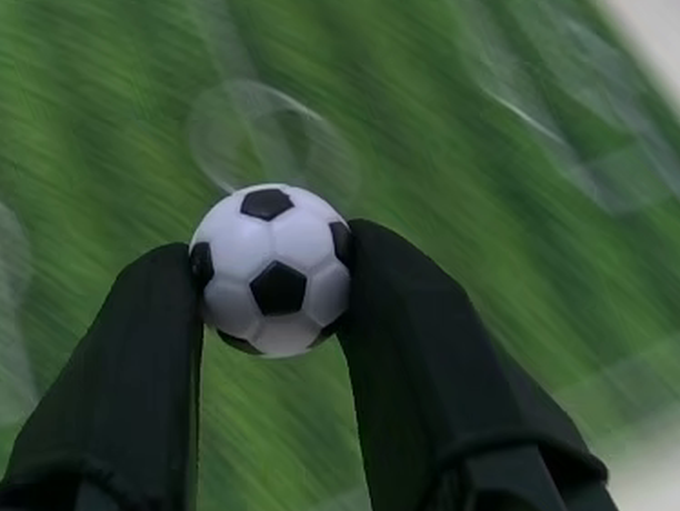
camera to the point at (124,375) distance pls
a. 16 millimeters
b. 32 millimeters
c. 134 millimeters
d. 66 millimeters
d
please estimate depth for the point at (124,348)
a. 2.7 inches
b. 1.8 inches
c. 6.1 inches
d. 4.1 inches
a
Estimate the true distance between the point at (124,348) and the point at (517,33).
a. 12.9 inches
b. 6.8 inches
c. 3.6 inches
b
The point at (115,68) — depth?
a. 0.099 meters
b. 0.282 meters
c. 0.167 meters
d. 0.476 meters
c
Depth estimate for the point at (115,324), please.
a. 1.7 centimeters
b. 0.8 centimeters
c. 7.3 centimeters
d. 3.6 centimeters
c
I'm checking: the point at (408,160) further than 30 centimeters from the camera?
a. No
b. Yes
a
